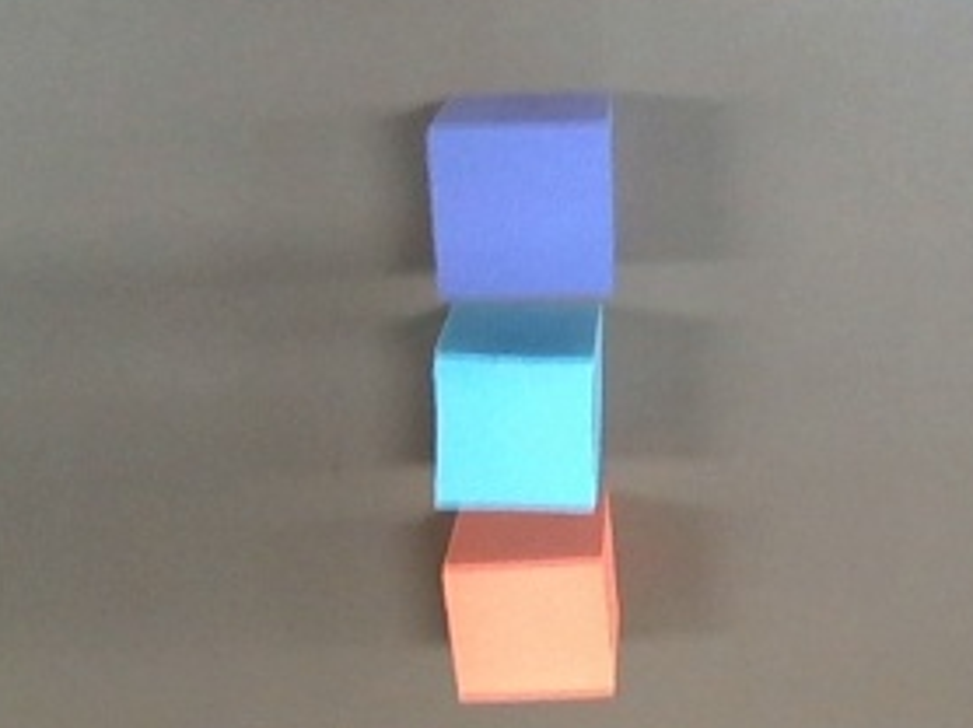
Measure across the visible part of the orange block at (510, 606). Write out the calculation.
True span ≈ 6.5 cm
Endpoints: (449, 612), (616, 597)
Span in pixels = √((616 - 449)² + (612 - 597)²) = 168 px
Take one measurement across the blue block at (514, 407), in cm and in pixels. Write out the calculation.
True span ≈ 5.8 cm
Endpoints: (439, 407), (600, 407)
Span in pixels = 600 - 439 = 161 px
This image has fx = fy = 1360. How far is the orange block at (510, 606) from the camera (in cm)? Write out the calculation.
Depth = focal length · true span / span in pixels = 1360 · 6.5 / 168 = 52.6 cm
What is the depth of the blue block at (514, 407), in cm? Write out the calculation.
Depth = focal length · true span / span in pixels = 1360 · 5.8 / 161 = 49.0 cm
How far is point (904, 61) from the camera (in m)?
0.489
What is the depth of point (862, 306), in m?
0.527
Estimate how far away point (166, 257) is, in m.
0.531
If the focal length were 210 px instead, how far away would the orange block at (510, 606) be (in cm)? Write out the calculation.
Depth = focal length · true span / span in pixels = 210 · 6.5 / 168 = 8.1 cm
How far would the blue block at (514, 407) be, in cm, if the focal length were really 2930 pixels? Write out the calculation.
Depth = focal length · true span / span in pixels = 2930 · 5.8 / 161 = 105.6 cm
